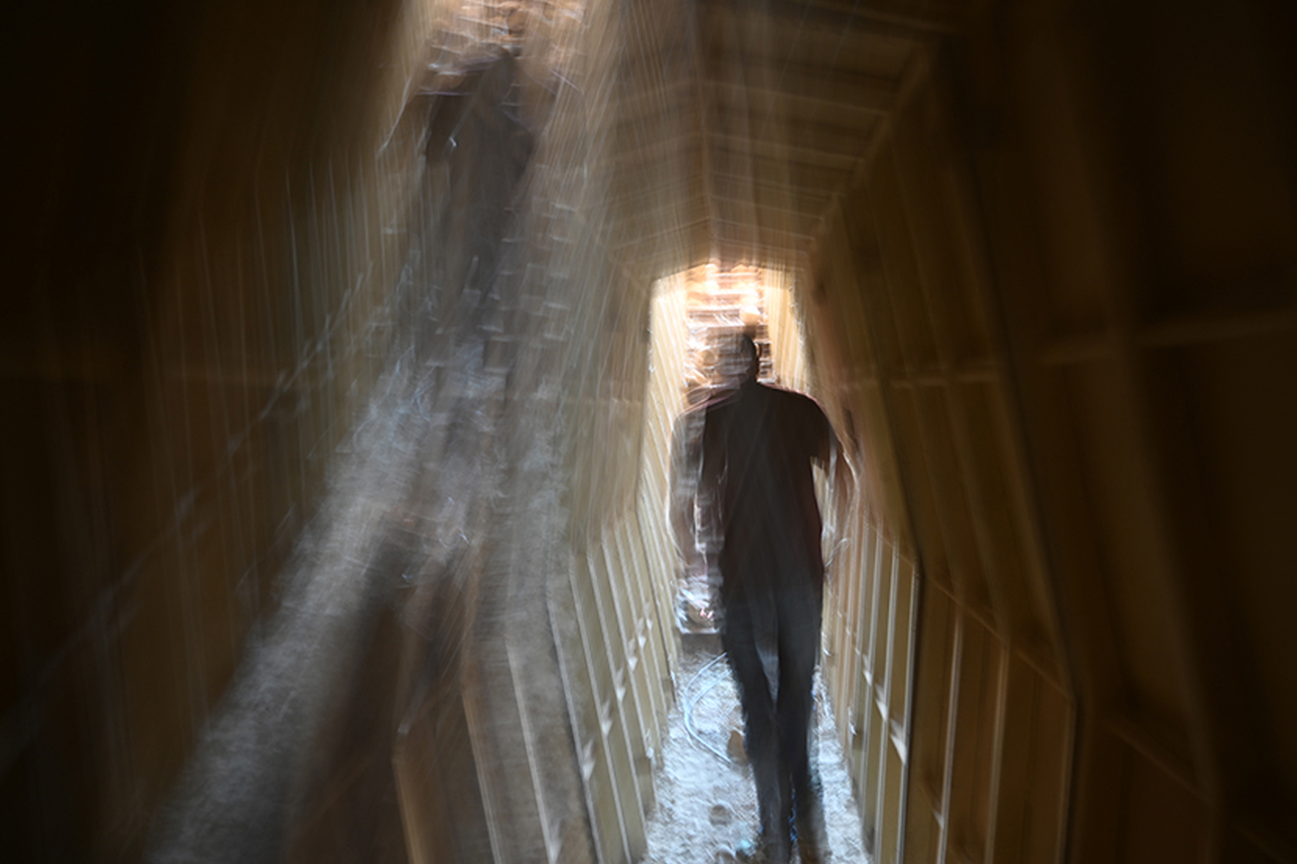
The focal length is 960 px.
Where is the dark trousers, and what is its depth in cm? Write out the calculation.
Position in the image: (775, 702)
Opposite edges: (769, 592), (785, 861)
Size in pixels = √((785 − 769)² + (861 − 592)²) = 269 px
Real size ≈ 87.0 cm
Depth = focal length × real size ÷ size in pixels = 960 × 87.0 ÷ 269 = 310.5 cm
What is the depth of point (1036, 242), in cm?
212.2
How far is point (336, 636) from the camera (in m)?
1.876
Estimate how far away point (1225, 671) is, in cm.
165.0
